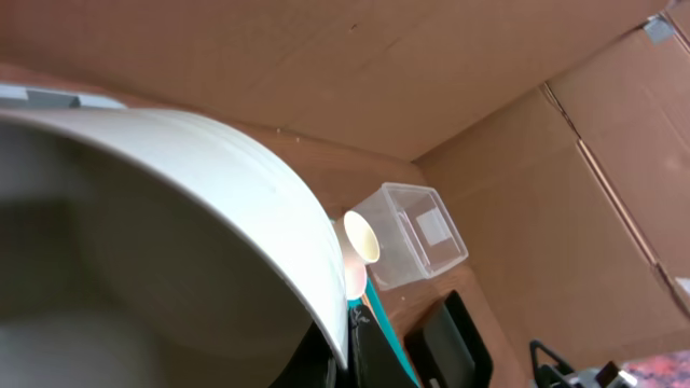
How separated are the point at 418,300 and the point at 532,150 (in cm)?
63.6

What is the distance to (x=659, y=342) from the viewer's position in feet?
3.046

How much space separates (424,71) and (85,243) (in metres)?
0.622

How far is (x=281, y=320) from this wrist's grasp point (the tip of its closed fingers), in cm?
2.5

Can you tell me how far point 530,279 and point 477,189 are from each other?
32.3cm

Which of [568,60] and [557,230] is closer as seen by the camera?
[568,60]

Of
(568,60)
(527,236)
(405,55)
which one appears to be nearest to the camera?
(405,55)

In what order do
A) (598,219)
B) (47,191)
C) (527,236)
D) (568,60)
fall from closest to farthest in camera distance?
(47,191) → (568,60) → (598,219) → (527,236)

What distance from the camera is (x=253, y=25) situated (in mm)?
376

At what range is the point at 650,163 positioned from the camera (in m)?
0.920

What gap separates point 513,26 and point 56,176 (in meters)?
0.706

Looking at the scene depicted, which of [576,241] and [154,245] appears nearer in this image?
[154,245]

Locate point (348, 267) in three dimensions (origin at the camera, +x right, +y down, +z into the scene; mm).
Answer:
(4, 98, 473)

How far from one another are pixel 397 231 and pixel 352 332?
53.3cm

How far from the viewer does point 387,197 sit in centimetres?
60.6

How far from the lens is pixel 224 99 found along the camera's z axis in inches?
18.70

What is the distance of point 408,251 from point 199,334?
0.502m

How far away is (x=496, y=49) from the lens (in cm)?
67.3

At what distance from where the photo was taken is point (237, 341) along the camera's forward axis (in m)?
0.115

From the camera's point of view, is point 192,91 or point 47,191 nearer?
point 47,191

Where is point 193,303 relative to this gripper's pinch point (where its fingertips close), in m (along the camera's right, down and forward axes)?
(-0.050, 0.003, 0.022)

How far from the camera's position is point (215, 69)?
41.3 cm

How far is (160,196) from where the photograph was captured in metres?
0.105

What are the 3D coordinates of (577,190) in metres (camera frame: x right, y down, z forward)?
(0.670, -0.014, 1.006)

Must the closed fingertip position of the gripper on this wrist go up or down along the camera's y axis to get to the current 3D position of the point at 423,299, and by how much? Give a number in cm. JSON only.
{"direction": "down", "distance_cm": 18.9}

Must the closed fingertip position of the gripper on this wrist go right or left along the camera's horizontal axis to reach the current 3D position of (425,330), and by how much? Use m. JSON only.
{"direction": "right", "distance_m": 0.138}

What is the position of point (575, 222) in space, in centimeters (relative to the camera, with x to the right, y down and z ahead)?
(66.8, 8.0, 101.3)
